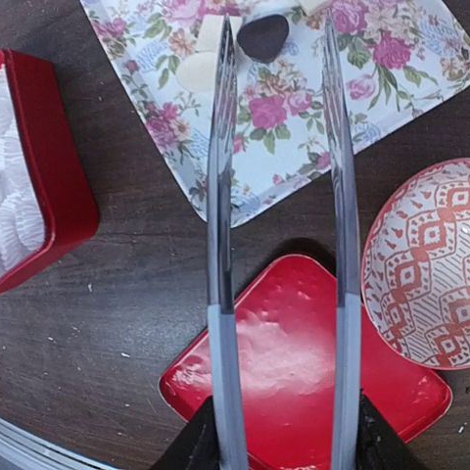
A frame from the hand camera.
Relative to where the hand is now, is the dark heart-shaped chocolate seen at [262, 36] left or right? left
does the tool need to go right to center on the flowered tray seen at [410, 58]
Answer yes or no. yes
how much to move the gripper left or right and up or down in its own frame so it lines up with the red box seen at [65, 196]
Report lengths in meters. left: 0.162 m, then up: 0.028 m
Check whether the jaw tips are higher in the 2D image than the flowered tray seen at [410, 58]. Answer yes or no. no
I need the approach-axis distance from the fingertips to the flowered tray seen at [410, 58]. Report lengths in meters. about 0.153 m
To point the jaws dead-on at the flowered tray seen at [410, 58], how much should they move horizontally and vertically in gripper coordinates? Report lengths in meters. right: 0.082 m, then up: 0.117 m
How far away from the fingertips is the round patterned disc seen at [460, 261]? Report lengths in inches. about 6.3 in
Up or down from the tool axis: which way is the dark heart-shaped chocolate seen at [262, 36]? up
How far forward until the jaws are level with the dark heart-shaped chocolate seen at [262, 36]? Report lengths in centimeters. about 15.2 cm
